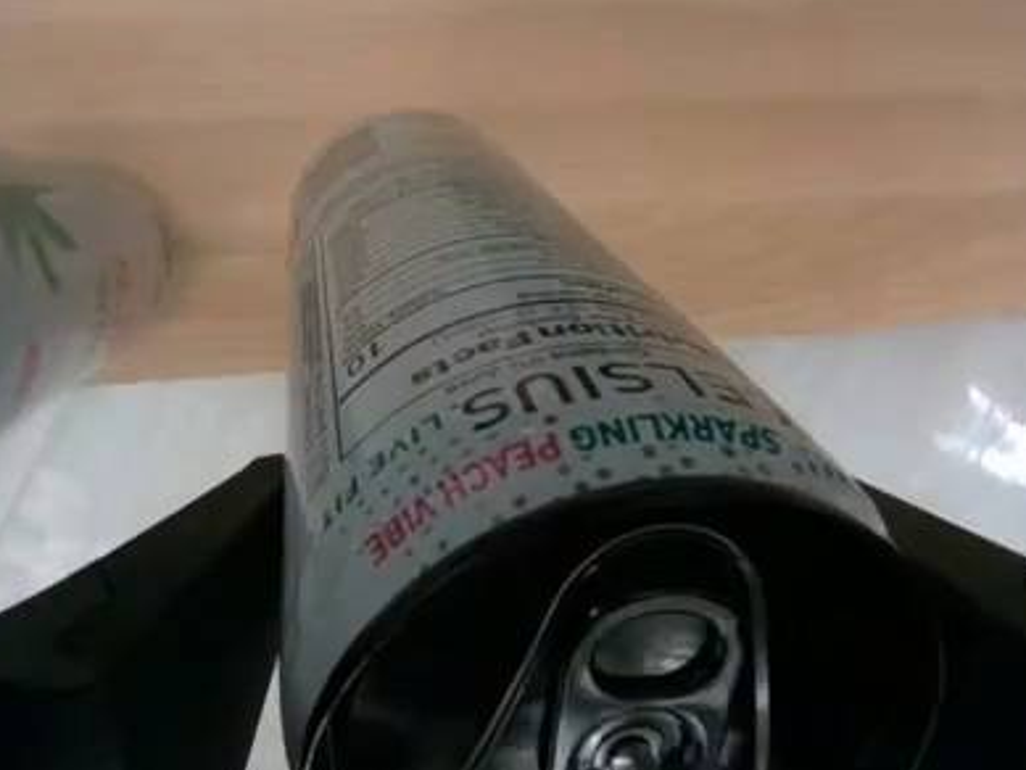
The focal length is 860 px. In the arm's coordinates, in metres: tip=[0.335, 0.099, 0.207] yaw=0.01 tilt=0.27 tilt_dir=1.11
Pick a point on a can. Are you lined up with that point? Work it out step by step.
Can: pixel (594, 568)
Going straight down, the gripper lands at: (519, 493)
Offset right in the image ≈ -0.003 m
Offset up in the image ≈ 0.005 m (measured parallel to the ground, though from here the point appears below the landing spot)
Image right, in the arm's axes = (cos(yaw), sin(yaw)) = (cos(0.01), sin(0.01)) = (1.000, 0.010)
Image up, in the arm's axes = (-sin(yaw), cos(yaw)) = (-0.010, 1.000)
Move = offset right * image right + offset up * image up = -0.003 * (1.000, 0.010) + 0.005 * (-0.010, 1.000) = (-0.003, 0.005) m
Goal = tip + move = (0.335, 0.099) + (-0.003, 0.005) = (0.332, 0.104) m
Distance to move = sqrt((-0.003)^2 + 0.005^2) = 0.006 m
Lined up (within 0.02 m)? 0.006 < 0.02, so yes
